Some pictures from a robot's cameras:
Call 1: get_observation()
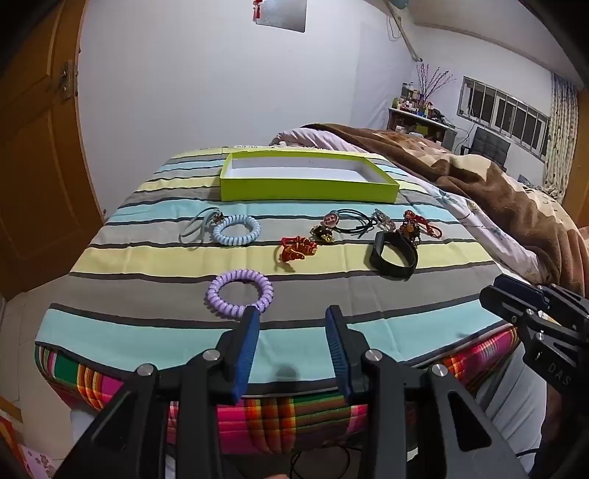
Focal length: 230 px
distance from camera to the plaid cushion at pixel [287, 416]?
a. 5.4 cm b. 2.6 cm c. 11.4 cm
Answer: c
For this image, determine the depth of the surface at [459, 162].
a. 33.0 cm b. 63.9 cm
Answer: b
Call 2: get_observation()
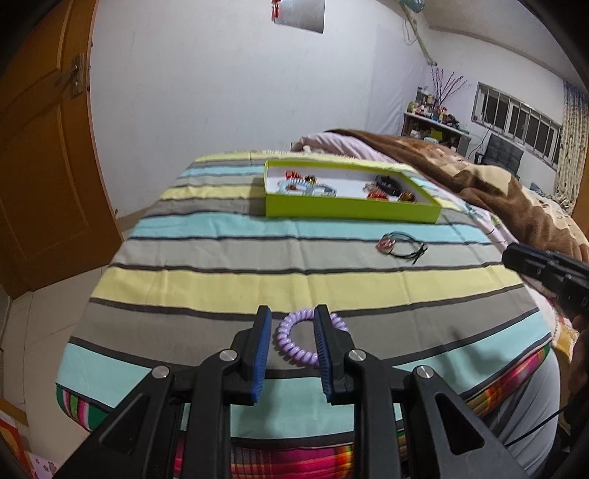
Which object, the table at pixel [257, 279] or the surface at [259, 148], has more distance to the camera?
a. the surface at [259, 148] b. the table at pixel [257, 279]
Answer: a
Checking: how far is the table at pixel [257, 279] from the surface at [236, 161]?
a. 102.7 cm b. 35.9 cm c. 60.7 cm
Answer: b
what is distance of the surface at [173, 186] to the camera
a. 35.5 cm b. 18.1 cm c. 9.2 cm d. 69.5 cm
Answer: a
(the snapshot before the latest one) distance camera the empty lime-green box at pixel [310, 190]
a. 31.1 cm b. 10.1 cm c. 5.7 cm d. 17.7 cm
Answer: a
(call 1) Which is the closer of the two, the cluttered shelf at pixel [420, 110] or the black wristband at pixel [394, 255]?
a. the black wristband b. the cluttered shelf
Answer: a
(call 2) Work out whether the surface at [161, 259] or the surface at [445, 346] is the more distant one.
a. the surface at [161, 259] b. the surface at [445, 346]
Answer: a
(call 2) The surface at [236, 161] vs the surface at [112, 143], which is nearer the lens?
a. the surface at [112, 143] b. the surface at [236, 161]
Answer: b
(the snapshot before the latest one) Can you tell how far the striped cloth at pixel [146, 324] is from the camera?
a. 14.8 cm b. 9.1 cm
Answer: a
